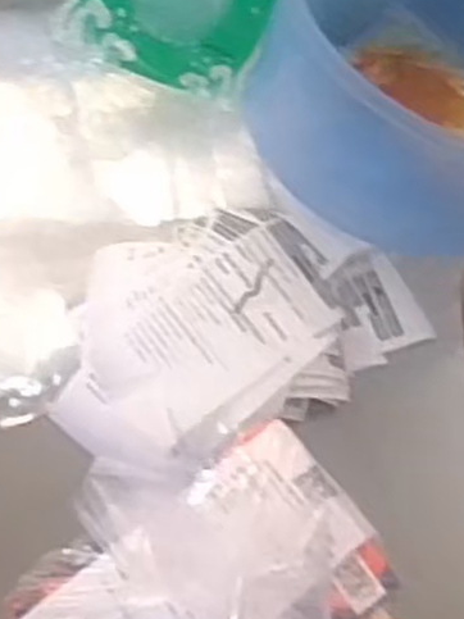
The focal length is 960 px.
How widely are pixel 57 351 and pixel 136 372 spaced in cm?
6.1

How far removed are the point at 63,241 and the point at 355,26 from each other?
28.0 centimetres

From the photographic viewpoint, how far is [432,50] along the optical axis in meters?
0.703

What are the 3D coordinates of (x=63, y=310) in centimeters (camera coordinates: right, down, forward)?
(-10.9, 0.0, 61.9)

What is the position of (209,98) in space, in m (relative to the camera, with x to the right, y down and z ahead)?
(-0.016, -0.152, 0.677)

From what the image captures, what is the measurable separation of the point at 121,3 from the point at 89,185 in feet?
0.423

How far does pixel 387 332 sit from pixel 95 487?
29.2cm

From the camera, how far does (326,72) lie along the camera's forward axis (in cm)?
58.5

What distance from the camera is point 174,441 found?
1.866 feet

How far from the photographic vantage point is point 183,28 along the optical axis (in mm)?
648

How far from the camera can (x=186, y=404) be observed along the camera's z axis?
0.577 metres

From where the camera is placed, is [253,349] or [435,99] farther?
[435,99]

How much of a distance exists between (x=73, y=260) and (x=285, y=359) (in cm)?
15.5

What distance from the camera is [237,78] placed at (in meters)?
0.674

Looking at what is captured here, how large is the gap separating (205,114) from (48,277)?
16.5cm

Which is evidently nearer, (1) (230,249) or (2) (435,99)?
(1) (230,249)

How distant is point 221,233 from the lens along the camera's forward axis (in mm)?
623

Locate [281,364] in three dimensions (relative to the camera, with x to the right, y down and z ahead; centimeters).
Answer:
(2.9, 3.2, 59.5)

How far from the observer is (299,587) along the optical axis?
1.534 ft

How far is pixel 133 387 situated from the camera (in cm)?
58.5
